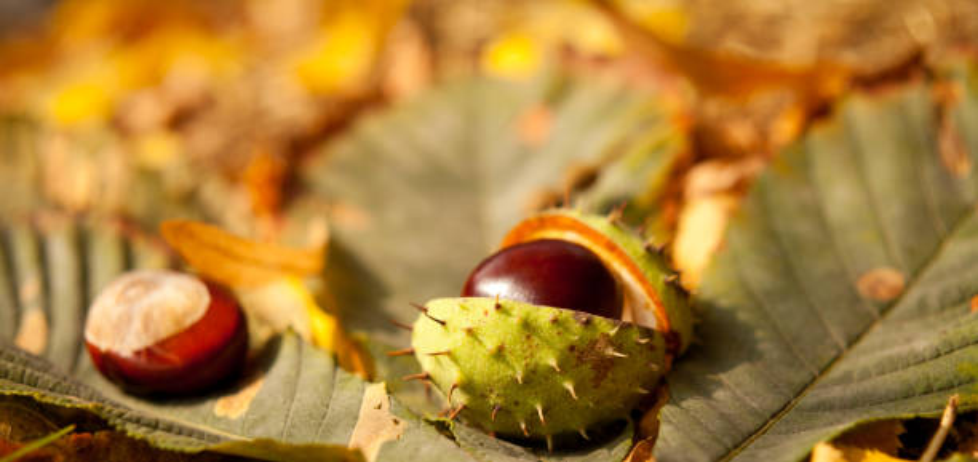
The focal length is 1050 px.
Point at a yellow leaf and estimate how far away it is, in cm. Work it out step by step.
Pixel: (238, 254)
Edges: (163, 237), (320, 270)
Span in the image = √((320 - 163)² + (270 - 237)²) = 160 px
True span ≈ 3.5 cm
Distance = focal length × true span / span in the image = 1050 × 3.5 / 160 = 23.0 cm
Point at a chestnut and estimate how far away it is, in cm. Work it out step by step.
Pixel: (165, 333)
Edges: (85, 326), (246, 339)
Span in the image = √((246 - 85)² + (339 - 326)²) = 162 px
True span ≈ 3.2 cm
Distance = focal length × true span / span in the image = 1050 × 3.2 / 162 = 20.7 cm
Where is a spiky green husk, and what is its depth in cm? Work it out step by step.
Pixel: (534, 365)
Edges: (413, 346), (659, 378)
Span in the image = √((659 - 413)² + (378 - 346)²) = 248 px
True span ≈ 4.4 cm
Distance = focal length × true span / span in the image = 1050 × 4.4 / 248 = 18.6 cm
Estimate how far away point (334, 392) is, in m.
0.196
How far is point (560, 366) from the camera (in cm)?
18.4
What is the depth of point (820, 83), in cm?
27.3
